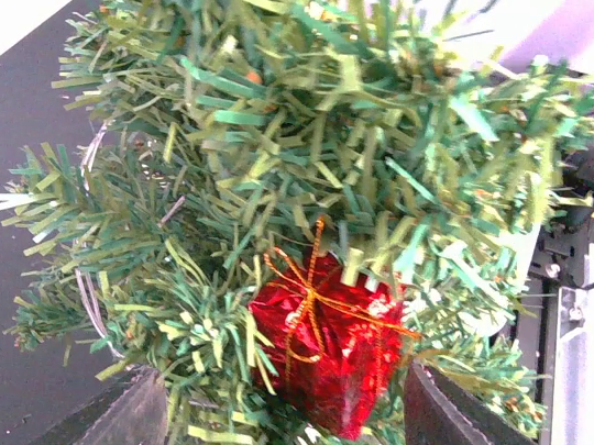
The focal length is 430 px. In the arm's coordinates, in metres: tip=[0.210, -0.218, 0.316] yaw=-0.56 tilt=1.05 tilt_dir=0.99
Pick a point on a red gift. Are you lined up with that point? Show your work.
Red gift: pixel (333, 333)
Going straight down, the gripper lands at: (284, 410)
Offset right in the image ≈ 0.011 m
Offset up in the image ≈ 0.013 m
Image right, in the arm's axes = (cos(yaw), sin(yaw)) = (cos(-0.56), sin(-0.56)) = (0.847, -0.531)
Image up, in the arm's axes = (-sin(yaw), cos(yaw)) = (0.531, 0.847)
Move = offset right × image right + offset up × image up = 0.011 × (0.847, -0.531) + 0.013 × (0.531, 0.847) = (0.016, 0.005) m
New position = tip + move = (0.210, -0.218) + (0.016, 0.005) = (0.226, -0.213) m
Distance to move = √(0.016² + 0.005²) = 0.017 m
Lined up (within 0.02 m)? 0.017 < 0.02, so yes
